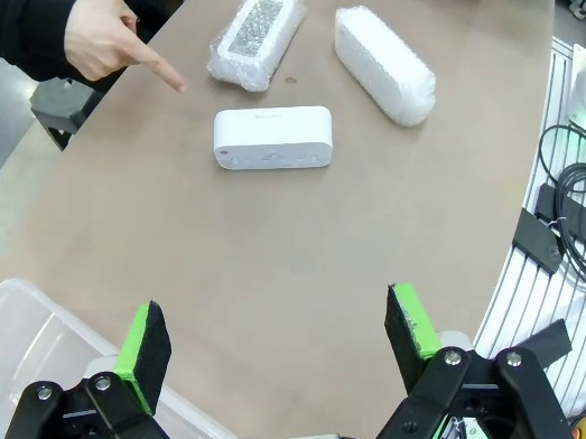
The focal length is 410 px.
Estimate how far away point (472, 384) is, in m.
0.089
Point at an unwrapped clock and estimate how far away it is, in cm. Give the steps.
Pixel: (271, 137)
Endpoints: (214, 140), (331, 136)
Apparent size = √((331 − 214)² + (140 − 136)²) = 117 px
Physical size ≈ 12.9 cm
Distance = focal length × physical size ÷ apparent size = 410 × 12.9 ÷ 117 = 45.2 cm
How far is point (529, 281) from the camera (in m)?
0.536
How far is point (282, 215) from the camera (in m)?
0.476
